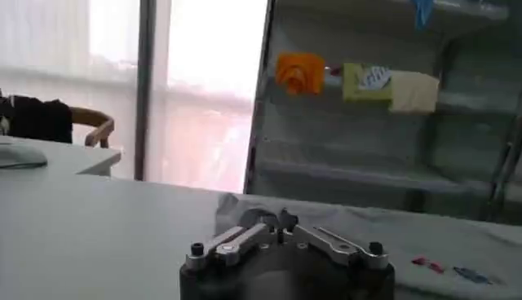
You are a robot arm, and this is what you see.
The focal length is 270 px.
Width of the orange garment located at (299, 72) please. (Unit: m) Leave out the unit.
0.176
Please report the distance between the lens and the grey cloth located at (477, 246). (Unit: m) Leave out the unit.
0.465
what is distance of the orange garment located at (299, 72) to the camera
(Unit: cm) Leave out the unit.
98.0
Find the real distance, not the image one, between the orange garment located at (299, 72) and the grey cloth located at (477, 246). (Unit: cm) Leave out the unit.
72.5
